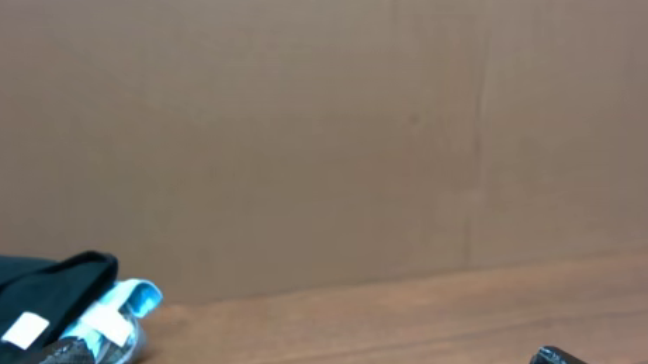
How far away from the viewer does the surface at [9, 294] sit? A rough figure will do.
It's about 40 centimeters away.

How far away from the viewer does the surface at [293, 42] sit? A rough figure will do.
It's about 56 centimeters away.

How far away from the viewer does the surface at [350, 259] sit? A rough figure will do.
It's about 67 centimeters away.

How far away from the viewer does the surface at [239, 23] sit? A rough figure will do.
It's about 54 centimeters away.

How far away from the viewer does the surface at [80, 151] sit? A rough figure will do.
It's about 55 centimeters away.

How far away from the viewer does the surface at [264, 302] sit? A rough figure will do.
It's about 64 centimeters away.

